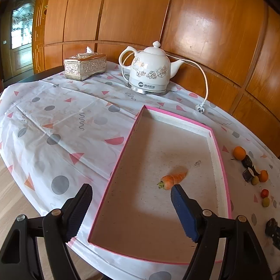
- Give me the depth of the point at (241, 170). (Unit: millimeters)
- 276 mm
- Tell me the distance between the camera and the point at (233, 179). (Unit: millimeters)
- 242 mm
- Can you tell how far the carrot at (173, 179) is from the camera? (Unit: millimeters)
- 184 mm
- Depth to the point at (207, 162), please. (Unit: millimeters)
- 256 mm
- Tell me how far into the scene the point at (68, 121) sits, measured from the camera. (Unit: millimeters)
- 268 mm
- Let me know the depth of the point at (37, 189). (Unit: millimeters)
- 157 mm
